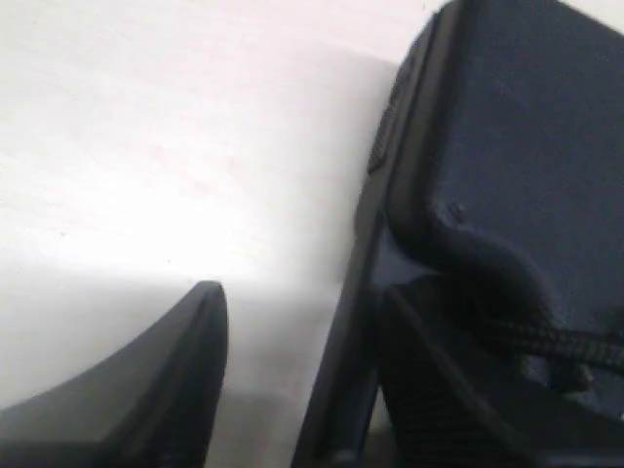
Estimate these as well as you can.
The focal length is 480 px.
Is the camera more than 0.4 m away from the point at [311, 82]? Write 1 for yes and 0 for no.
0
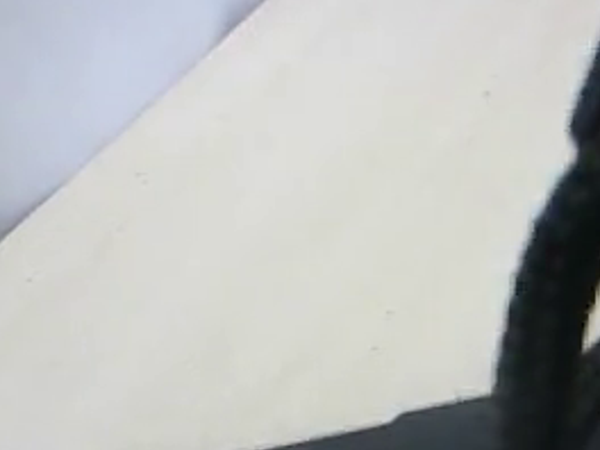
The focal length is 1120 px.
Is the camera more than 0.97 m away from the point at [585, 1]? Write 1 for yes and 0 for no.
0
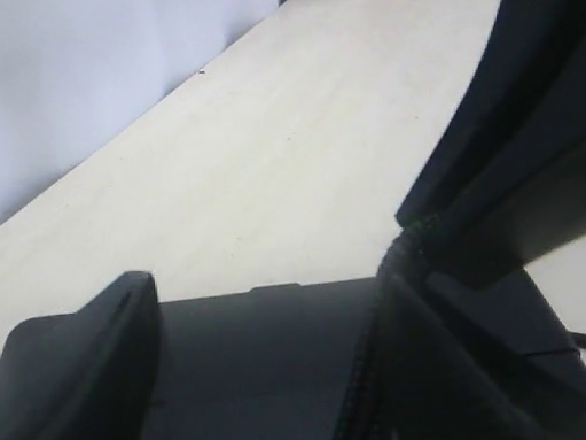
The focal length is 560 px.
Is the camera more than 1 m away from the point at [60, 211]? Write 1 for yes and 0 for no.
0
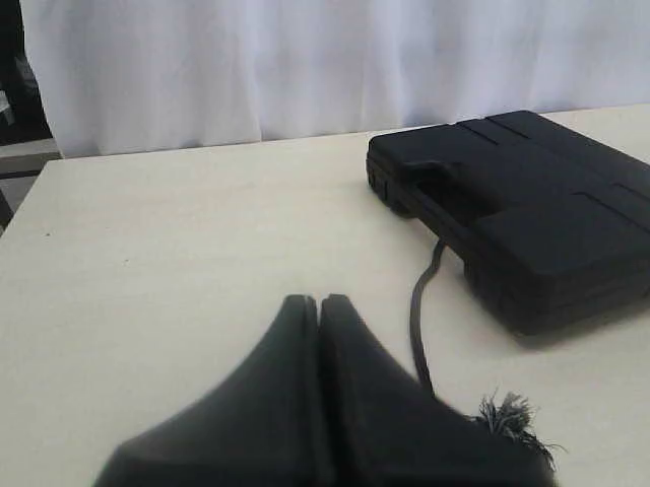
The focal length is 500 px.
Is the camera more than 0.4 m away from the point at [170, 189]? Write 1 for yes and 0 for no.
1
